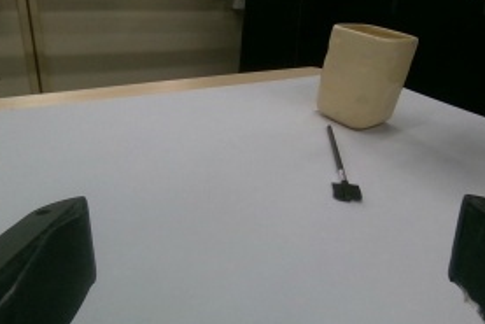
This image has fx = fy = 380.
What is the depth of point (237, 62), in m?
1.952
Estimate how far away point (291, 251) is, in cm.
26.6
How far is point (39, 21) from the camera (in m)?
1.304
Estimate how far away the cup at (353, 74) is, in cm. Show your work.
True size ≈ 9.7 cm
Edges: (324, 66), (402, 87)
Apparent size = √((402 − 324)² + (87 − 66)²) = 81 px
Depth = focal length × true size / apparent size = 380 × 9.7 / 81 = 45.5 cm
